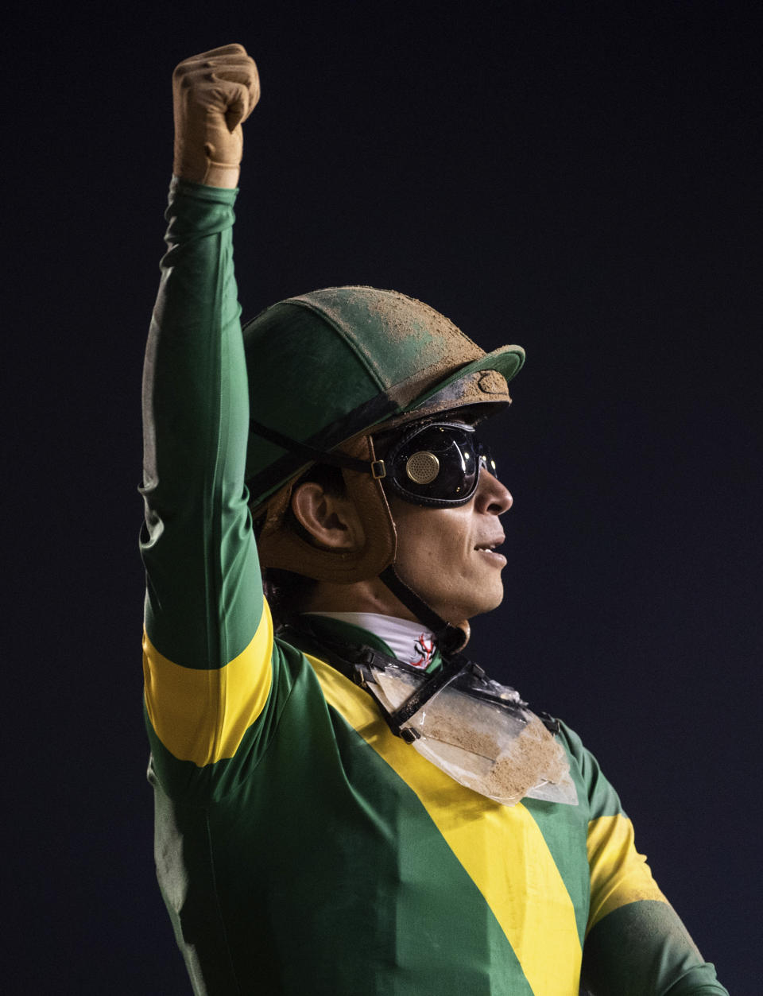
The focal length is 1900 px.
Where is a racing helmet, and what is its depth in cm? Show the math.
Pixel: (348, 404)
Edges: (261, 562), (416, 302)
Size in pixels = √((416 - 261)² + (562 - 302)²) = 303 px
Real size ≈ 24.4 cm
Depth = focal length · real size / size in pixels = 1900 · 24.4 / 303 = 153.0 cm
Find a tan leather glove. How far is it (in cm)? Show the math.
Pixel: (212, 114)
Edges: (203, 182), (223, 45)
Size in pixels = √((223 - 203)² + (182 - 45)²) = 138 px
Real size ≈ 9.1 cm
Depth = focal length · real size / size in pixels = 1900 · 9.1 / 138 = 125.3 cm
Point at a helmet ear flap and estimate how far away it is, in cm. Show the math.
Pixel: (331, 561)
Edges: (265, 567), (386, 501)
Size in pixels = √((386 - 265)² + (567 - 501)²) = 138 px
Real size ≈ 11.1 cm
Depth = focal length · real size / size in pixels = 1900 · 11.1 / 138 = 152.8 cm
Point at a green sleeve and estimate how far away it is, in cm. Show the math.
Pixel: (200, 497)
Edges: (195, 184), (200, 766)
Size in pixels = √((200 - 195)² + (766 - 184)²) = 582 px
Real size ≈ 39.0 cm
Depth = focal length · real size / size in pixels = 1900 · 39.0 / 582 = 127.3 cm
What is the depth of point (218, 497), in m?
1.269
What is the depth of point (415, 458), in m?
1.524
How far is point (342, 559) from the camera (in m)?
1.533
